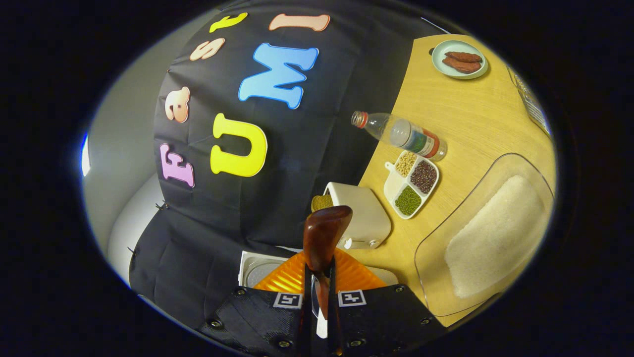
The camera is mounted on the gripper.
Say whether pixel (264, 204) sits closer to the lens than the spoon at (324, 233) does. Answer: no
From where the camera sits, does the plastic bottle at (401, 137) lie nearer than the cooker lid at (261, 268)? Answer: yes
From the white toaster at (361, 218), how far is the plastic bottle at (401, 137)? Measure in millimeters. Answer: ~230 mm
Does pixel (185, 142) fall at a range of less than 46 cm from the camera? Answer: no
